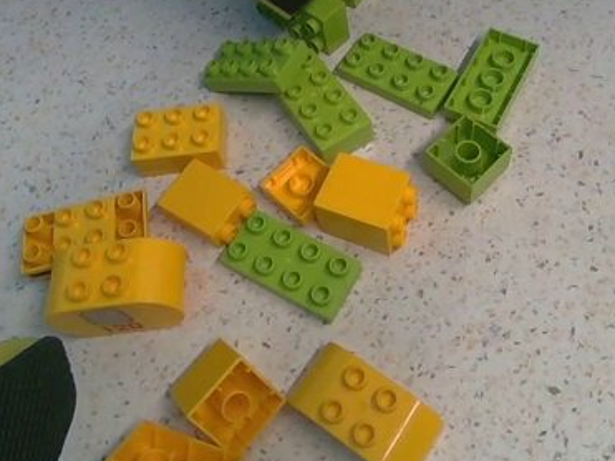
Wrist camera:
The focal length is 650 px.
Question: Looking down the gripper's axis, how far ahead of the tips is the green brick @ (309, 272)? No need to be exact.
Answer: 18 cm or so.

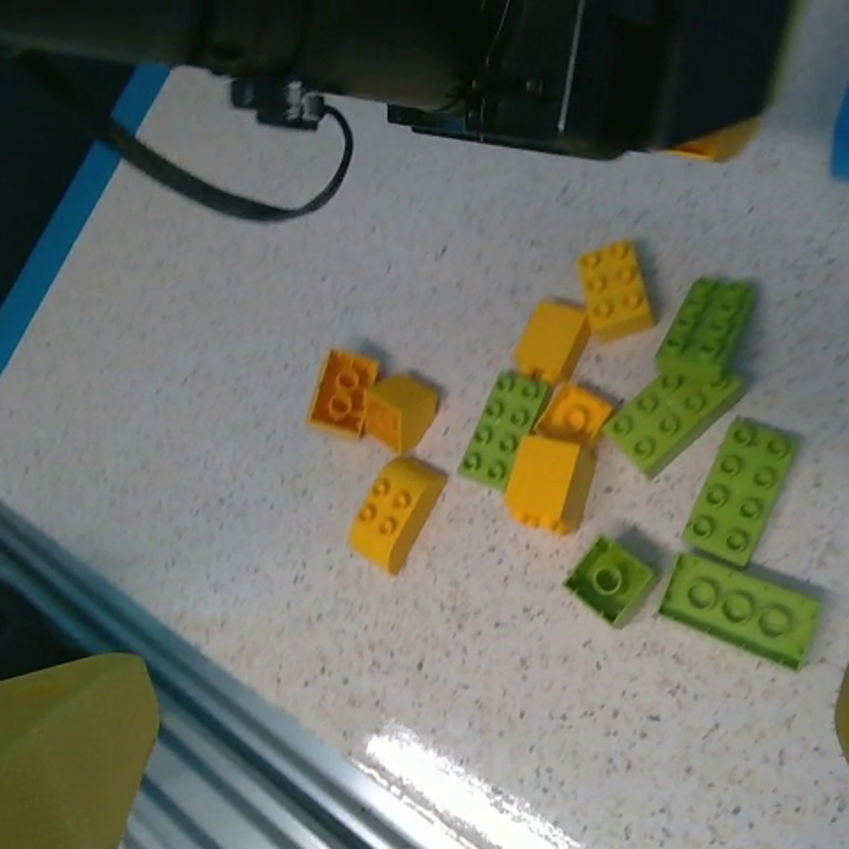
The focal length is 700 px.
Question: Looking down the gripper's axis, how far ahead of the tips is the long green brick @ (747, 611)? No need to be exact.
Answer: 17 cm or so.

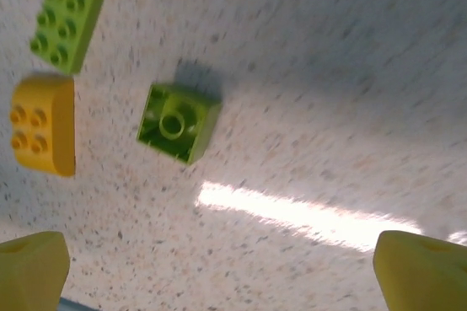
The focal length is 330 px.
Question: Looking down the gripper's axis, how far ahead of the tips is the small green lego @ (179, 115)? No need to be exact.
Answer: 8 cm or so.

